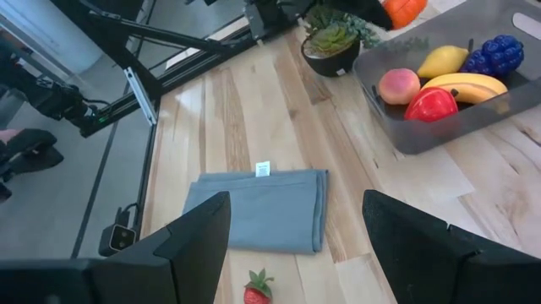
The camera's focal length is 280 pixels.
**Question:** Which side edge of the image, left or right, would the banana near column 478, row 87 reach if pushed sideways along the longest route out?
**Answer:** Left.

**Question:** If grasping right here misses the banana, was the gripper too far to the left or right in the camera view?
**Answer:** Left.

